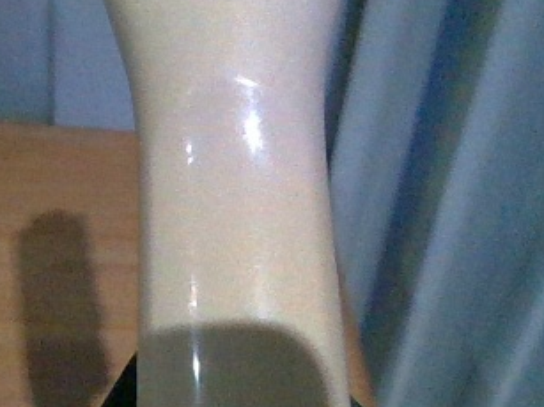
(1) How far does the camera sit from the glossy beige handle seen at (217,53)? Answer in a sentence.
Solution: The distance from the camera to the glossy beige handle seen at (217,53) is 3.3 inches.
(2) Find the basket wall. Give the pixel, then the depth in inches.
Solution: I can't tell, because I don't see any basket wall.
